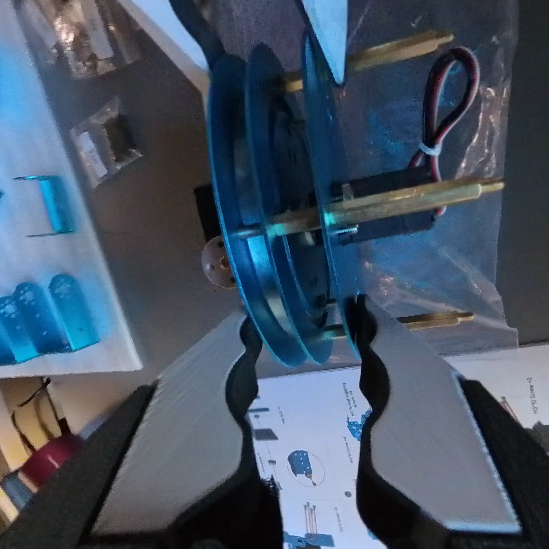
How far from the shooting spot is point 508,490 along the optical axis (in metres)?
0.058

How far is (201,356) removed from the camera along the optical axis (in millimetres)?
102

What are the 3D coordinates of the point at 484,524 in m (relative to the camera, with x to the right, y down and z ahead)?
(0.035, 0.041, 0.054)

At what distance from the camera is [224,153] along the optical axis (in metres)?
0.119

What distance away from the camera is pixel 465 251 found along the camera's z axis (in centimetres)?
19.7

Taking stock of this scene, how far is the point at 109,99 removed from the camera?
0.298 metres

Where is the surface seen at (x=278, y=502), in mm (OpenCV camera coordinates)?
(5, 195, 297)

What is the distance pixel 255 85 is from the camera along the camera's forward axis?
0.412 ft

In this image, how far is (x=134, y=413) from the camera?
0.275 feet

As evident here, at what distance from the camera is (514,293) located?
0.617 feet

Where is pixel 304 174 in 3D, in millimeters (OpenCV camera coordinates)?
(13, -34, 147)

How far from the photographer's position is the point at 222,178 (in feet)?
0.379
